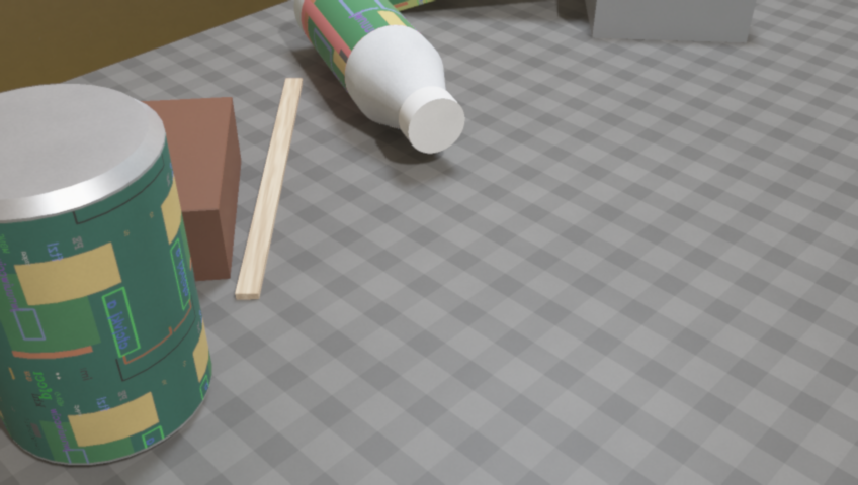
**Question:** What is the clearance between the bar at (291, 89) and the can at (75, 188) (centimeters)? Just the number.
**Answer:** 2.7

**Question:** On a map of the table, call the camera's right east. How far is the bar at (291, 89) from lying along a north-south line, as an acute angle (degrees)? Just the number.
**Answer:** 1

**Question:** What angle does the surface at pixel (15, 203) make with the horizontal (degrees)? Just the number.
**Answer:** 43

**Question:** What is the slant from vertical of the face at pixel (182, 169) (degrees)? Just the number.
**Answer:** 90

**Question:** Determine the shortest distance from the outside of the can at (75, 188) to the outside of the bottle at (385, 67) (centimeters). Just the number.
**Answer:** 14.4

